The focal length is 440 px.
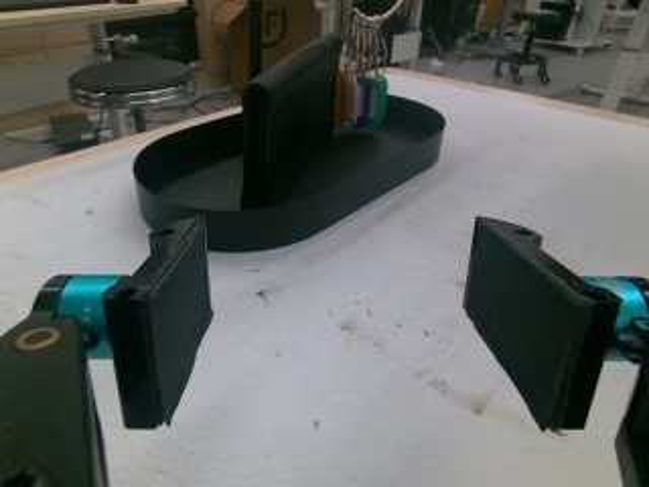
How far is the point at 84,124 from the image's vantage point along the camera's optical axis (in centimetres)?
203.3

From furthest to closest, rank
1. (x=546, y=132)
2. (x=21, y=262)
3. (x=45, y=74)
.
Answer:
(x=45, y=74), (x=546, y=132), (x=21, y=262)

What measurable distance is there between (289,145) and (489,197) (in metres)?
0.162

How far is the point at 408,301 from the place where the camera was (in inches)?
9.53

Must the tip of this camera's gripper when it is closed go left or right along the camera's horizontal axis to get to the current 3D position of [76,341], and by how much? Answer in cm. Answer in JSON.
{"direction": "left", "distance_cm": 4.1}

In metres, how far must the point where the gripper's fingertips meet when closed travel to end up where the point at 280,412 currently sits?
0.094

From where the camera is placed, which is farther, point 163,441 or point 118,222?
point 118,222

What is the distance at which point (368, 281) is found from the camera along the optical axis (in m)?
0.255

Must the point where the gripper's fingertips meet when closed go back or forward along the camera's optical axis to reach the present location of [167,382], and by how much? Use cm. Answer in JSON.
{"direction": "back", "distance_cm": 3.6}

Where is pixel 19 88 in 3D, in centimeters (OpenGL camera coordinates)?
(-109.4, 55.6, -150.6)

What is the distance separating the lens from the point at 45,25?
3.742 feet

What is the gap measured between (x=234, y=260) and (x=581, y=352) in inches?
8.39

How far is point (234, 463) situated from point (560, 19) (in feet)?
13.584

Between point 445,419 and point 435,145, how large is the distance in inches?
10.06

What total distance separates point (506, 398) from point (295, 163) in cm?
21.1

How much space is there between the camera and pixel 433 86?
62.4cm

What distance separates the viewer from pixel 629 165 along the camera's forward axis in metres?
0.414

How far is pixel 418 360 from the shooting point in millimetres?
208

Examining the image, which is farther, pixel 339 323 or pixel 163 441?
pixel 339 323

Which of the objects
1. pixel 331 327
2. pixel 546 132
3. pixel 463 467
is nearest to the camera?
pixel 463 467

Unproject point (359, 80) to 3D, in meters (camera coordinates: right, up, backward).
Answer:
(0.033, 0.155, -0.420)

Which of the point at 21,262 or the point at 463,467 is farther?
the point at 21,262

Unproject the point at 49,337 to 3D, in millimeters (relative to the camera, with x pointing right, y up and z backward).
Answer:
(-43, -15, -66)

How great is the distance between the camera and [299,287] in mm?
247

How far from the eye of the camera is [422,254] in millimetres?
279

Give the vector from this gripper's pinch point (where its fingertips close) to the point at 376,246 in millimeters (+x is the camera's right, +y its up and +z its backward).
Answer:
(29, 6, -171)

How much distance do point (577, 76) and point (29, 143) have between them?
3629 millimetres
